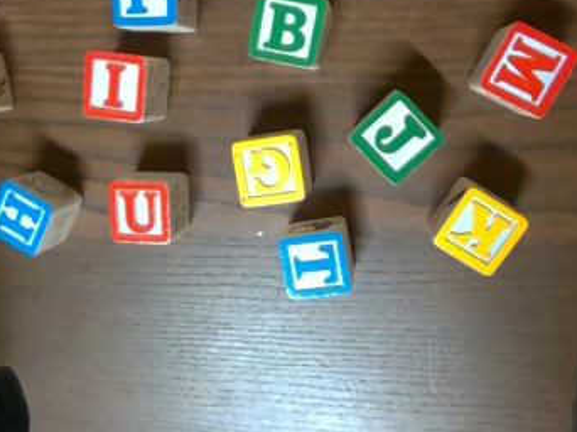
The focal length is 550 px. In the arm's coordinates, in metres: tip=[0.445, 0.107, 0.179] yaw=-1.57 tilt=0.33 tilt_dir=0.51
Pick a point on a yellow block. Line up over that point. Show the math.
Yellow block: at (481, 232)
Spot straight below the gripper: (343, 217)
Error right in the image ≈ 0.061 m
Error up in the image ≈ -0.001 m
Image right, in the arm's axes = (cos(yaw), sin(yaw)) = (cos(-1.57), sin(-1.57)) = (0.001, -1.000)
Image up, in the arm's axes = (-sin(yaw), cos(yaw)) = (1.000, 0.001)
Move = error right × image right + error up × image up = 0.061 × (0.001, -1.000) + (-0.001) × (1.000, 0.001) = (-0.001, -0.061) m
Target = tip + move = (0.445, 0.107) + (-0.001, -0.061) = (0.444, 0.046) m
Length of the move = √((-0.001)² + (-0.061)²) = 0.061 m
Lined up before moving (within 0.02 m)? 0.061 ≥ 0.02, so no
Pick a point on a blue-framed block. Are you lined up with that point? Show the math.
Blue-framed block: at (334, 287)
Spot straight below the gripper: (343, 217)
Error right in the image ≈ -0.002 m
Error up in the image ≈ -0.030 m
Image right, in the arm's axes = (cos(yaw), sin(yaw)) = (cos(-1.57), sin(-1.57)) = (0.001, -1.000)
Image up, in the arm's axes = (-sin(yaw), cos(yaw)) = (1.000, 0.001)
Move = error right × image right + error up × image up = -0.002 × (0.001, -1.000) + (-0.030) × (1.000, 0.001) = (-0.030, 0.002) m
Target = tip + move = (0.445, 0.107) + (-0.030, 0.002) = (0.415, 0.109) m
Length of the move = √((-0.030)² + 0.002²) = 0.030 m
Lined up (within 0.02 m)? 0.030 ≥ 0.02, so no
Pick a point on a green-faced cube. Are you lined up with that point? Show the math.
Green-faced cube: at (395, 137)
Spot straight below the gripper: (343, 217)
Error right in the image ≈ 0.022 m
Error up in the image ≈ 0.040 m
Image right, in the arm's axes = (cos(yaw), sin(yaw)) = (cos(-1.57), sin(-1.57)) = (0.001, -1.000)
Image up, in the arm's axes = (-sin(yaw), cos(yaw)) = (1.000, 0.001)
Move = error right × image right + error up × image up = 0.022 × (0.001, -1.000) + 0.040 × (1.000, 0.001) = (0.040, -0.022) m
Target = tip + move = (0.445, 0.107) + (0.040, -0.022) = (0.485, 0.085) m
Length of the move = √(0.040² + (-0.022)²) = 0.046 m
Lined up (within 0.02 m)? 0.046 ≥ 0.02, so no
